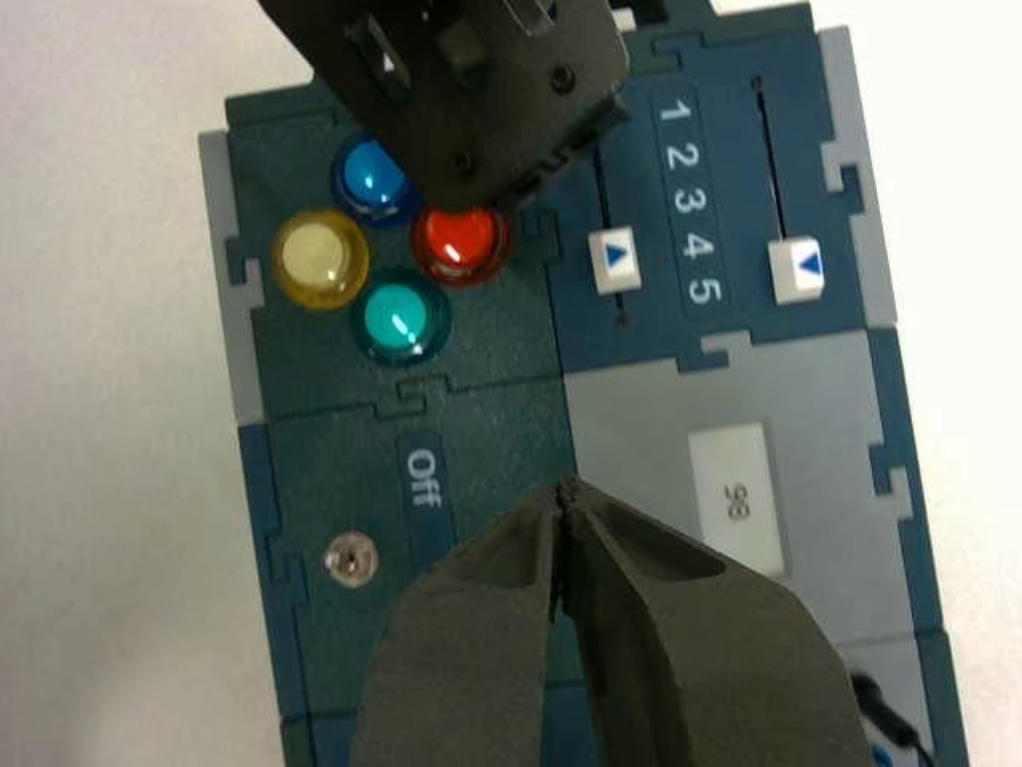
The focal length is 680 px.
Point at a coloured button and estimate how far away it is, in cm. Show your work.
Location: (395, 274)
Edges: (377, 362), (427, 280)
Size in the image = √((427 - 377)² + (362 - 280)²) = 96 px
Physical size ≈ 3.1 cm
Distance = focal length · physical size / size in the image = 680 · 3.1 / 96 = 22.0 cm
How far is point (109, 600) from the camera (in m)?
0.311
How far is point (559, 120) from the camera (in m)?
0.126
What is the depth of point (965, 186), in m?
0.303
